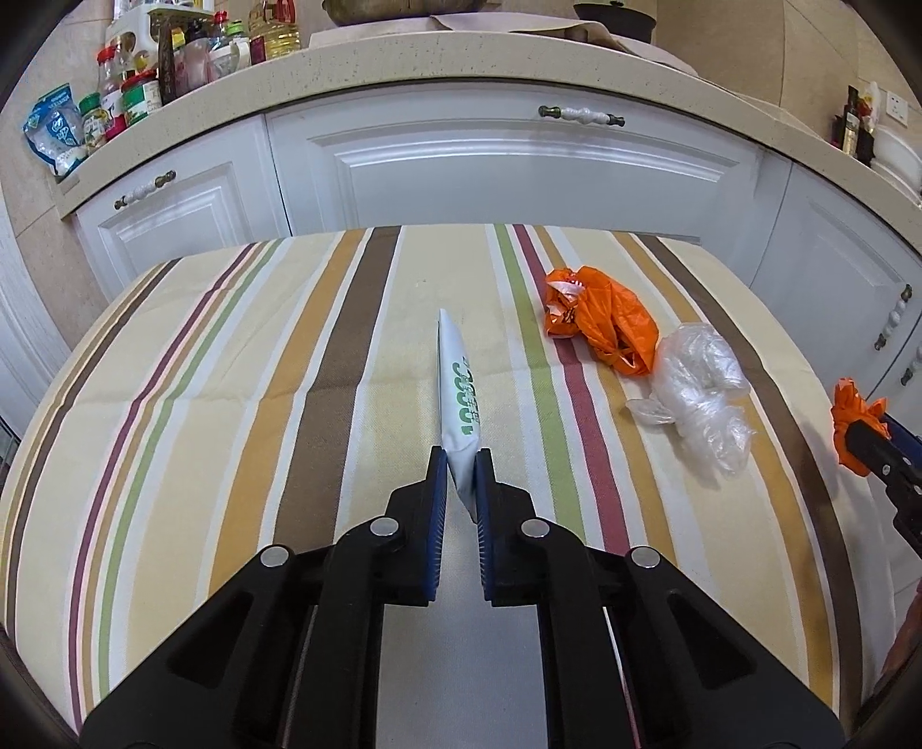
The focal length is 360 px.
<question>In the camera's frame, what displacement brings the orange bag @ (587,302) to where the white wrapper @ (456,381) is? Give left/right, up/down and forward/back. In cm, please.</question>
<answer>7.2 centimeters to the left / 4.2 centimeters down / 4.5 centimeters back.</answer>
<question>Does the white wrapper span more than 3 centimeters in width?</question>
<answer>No.</answer>
